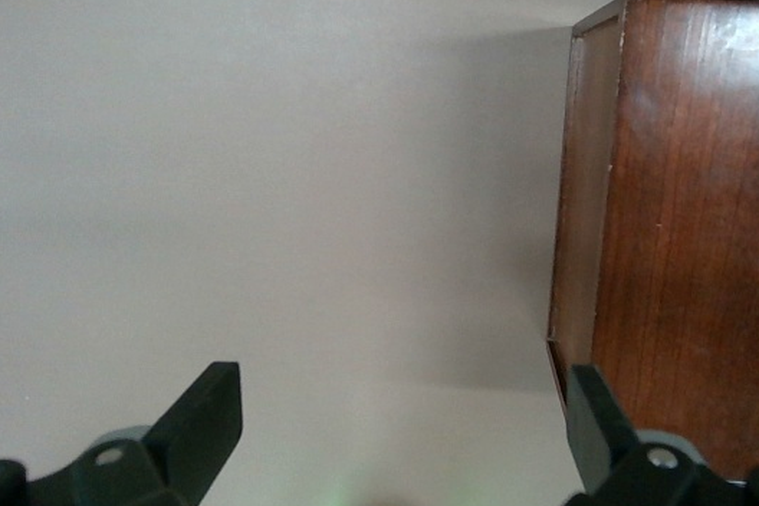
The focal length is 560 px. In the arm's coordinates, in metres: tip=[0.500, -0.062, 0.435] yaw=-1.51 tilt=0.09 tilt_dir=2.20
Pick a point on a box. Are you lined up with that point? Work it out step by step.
Box: pixel (736, 233)
Spot straight below the gripper: (460, 185)
Gap right in the image: about 0.196 m
Gap up in the image: about -0.004 m
Image right, in the arm's axes = (cos(yaw), sin(yaw)) = (cos(-1.51), sin(-1.51)) = (0.061, -0.998)
Image up, in the arm's axes = (-sin(yaw), cos(yaw)) = (0.998, 0.061)
Move = gap right * image right + gap up * image up = 0.196 * (0.061, -0.998) + (-0.004) * (0.998, 0.061) = (0.008, -0.196) m
Goal = tip + move = (0.500, -0.062) + (0.008, -0.196) = (0.508, -0.258) m
Length of the move = sqrt(0.008^2 + (-0.196)^2) = 0.196 m
Lined up (within 0.02 m)? 0.196 >= 0.02, so no
